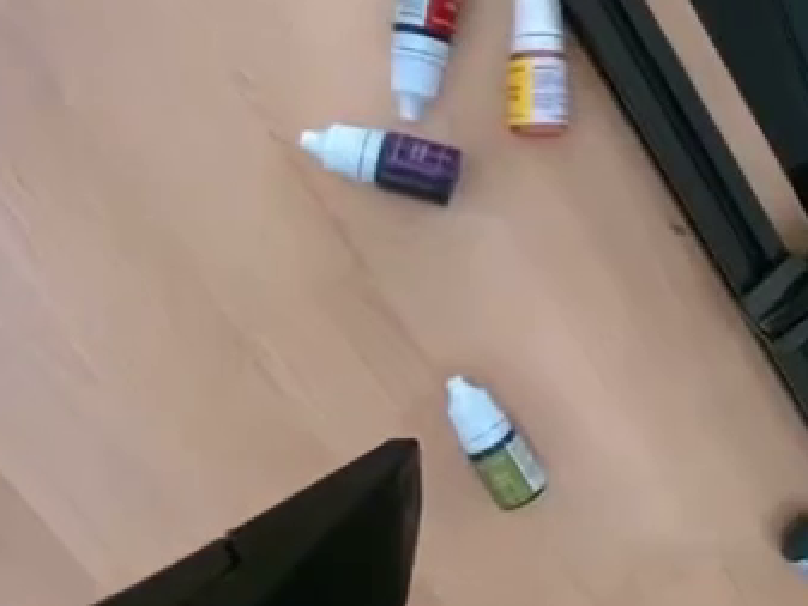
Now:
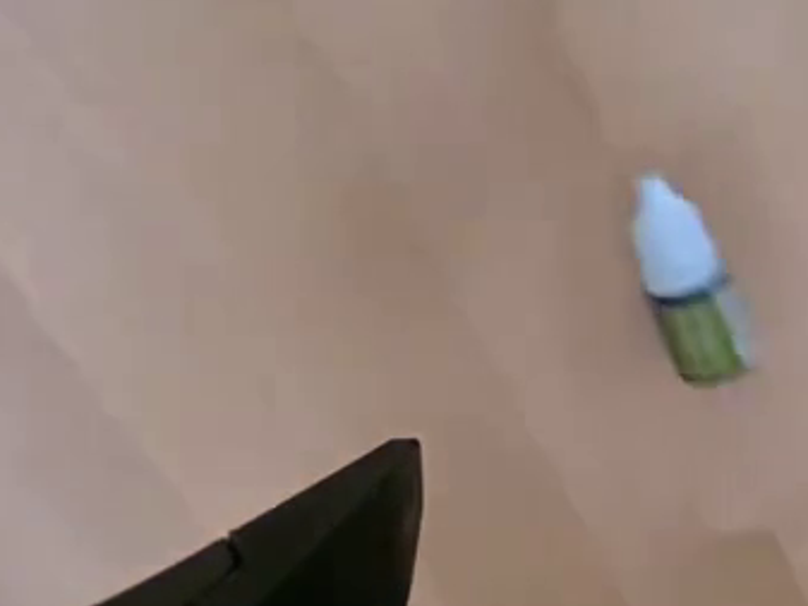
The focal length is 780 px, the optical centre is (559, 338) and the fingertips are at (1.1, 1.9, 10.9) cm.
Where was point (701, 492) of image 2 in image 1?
[539, 588]
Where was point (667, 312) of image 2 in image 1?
[481, 464]
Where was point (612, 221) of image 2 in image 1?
[436, 411]
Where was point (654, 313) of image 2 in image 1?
[473, 467]
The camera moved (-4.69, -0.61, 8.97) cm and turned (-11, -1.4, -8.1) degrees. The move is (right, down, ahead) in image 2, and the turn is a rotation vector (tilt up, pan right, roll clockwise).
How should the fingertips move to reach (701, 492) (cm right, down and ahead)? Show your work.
Same point in image 1: (539, 588)
Lens distortion: small
Without the rotation = (539, 588) rotated by (11, 1.4, 8.1) degrees = (535, 427)
Shift in x = 535 - 701 = -166 px
Pixels from centre = 535 - 559 = -24 px
Depth = (focal length * move right - pixels from centre * move ahead) / shift = (780 * (-4.69) - (-24) * 8.97) / (-166) = (-3658.2 - (-215.28)) / (-166) = -3442.92 / (-166) = 20.7 cm
Right of the camera = (x - centre x) * depth / focal length = (701 - 559) * 20.7 / 780 = 3.8 cm
Down from the camera = (y - centre y) * depth / focal length = (492 - 338) * 20.7 / 780 = 4.1 cm
From the fingertips = (right, down, depth) - fingertips = (3.8, 4.1, 20.7) - (1.1, 1.9, 10.9) = (2.7, 2.2, 9.8) cm
Between the fingers? no
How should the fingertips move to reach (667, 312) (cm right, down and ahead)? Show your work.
Same point in image 1: (481, 464)
Lens distortion: small
Without the rotation = (481, 464) rotated by (11, 1.4, 8.1) degrees = (495, 303)
Shift in x = 495 - 667 = -172 px
Pixels from centre = 495 - 559 = -64 px
Depth = (focal length * move right - pixels from centre * move ahead) / shift = (780 * (-4.69) - (-64) * 8.97) / (-172) = (-3658.2 - (-574.08)) / (-172) = -3084.12 / (-172) = 17.9 cm
Right of the camera = (x - centre x) * depth / focal length = (667 - 559) * 17.9 / 780 = 2.5 cm
Down from the camera = (y - centre y) * depth / focal length = (312 - 338) * 17.9 / 780 = -0.6 cm
From the fingertips = (right, down, depth) - fingertips = (2.5, -0.6, 17.9) - (1.1, 1.9, 10.9) = (1.4, -2.5, 7.0) cm
Between the fingers? no
